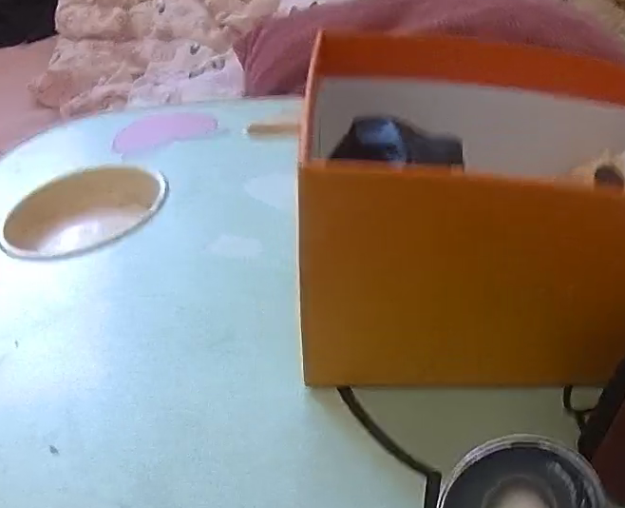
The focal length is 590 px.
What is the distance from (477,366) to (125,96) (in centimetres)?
61.7

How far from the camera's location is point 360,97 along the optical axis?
0.776 ft

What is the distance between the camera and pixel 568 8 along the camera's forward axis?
42.5cm

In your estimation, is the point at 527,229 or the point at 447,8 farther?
the point at 447,8

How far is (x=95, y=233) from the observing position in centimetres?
24.1

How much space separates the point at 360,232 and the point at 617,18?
1193 millimetres

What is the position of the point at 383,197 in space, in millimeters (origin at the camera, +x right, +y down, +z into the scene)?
(15, -12, 125)

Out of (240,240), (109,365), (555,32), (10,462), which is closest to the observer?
(10,462)

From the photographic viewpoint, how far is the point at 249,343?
17.5 centimetres

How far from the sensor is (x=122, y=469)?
138 millimetres

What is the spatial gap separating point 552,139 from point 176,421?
18.9 cm

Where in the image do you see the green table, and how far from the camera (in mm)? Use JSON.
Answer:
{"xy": [41, 420], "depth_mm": 153}

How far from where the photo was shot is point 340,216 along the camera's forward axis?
0.422 ft

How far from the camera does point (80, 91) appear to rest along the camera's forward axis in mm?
725

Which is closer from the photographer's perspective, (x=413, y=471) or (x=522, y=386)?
(x=413, y=471)

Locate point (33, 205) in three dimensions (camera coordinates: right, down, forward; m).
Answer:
(-0.135, -0.029, 0.262)

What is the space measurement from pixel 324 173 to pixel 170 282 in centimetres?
9.8

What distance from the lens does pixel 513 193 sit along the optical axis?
0.12 m
